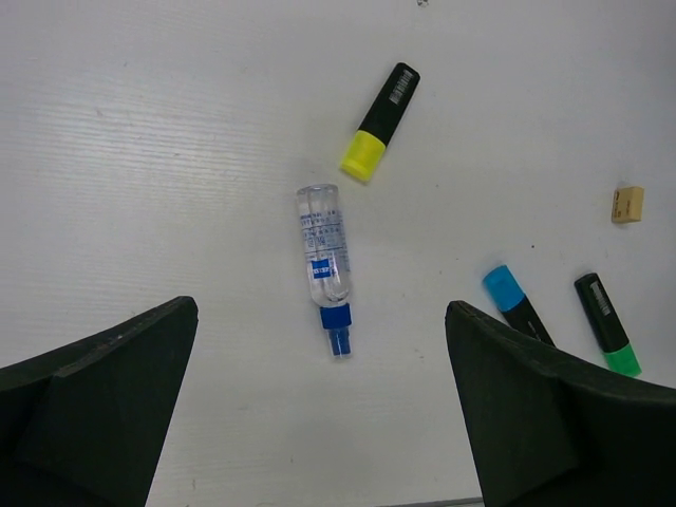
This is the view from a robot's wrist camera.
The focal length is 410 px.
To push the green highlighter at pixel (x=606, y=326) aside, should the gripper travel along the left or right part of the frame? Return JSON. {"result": "right"}
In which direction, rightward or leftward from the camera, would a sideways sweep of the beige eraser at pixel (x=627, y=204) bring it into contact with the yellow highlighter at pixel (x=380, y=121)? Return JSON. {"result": "leftward"}
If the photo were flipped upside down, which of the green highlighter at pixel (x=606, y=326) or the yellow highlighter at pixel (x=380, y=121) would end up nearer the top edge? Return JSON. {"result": "the green highlighter"}
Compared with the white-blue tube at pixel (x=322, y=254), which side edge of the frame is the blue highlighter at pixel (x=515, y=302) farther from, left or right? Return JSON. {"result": "left"}
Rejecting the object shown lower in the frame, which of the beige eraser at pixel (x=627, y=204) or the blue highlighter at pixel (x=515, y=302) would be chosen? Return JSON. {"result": "the beige eraser"}
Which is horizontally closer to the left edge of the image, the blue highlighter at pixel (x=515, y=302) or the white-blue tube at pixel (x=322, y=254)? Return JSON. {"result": "the white-blue tube"}
